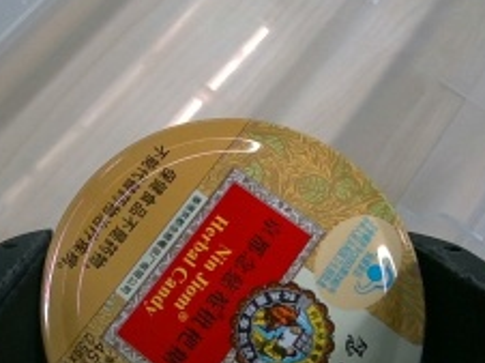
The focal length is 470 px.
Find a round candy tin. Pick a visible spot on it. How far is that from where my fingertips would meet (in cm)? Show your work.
Where the fingertips would meet: pixel (222, 261), depth ≈ 11.4 cm
Round candy tin: pixel (234, 286), depth ≈ 7.9 cm
Forward = object depth − fingertip depth = 7.9 − 11.4 = -3.5 cm
Right of the fingertips ≈ -0.1 cm
Down from the fingertips ≈ 0.2 cm
Straight-line distance = √(forward² + right² + down²) = √((-3.5)² + (-0.1)² + 0.2²) = 3.5 cm
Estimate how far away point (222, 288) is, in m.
0.079
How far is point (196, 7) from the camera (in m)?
0.245
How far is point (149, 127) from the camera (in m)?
0.226
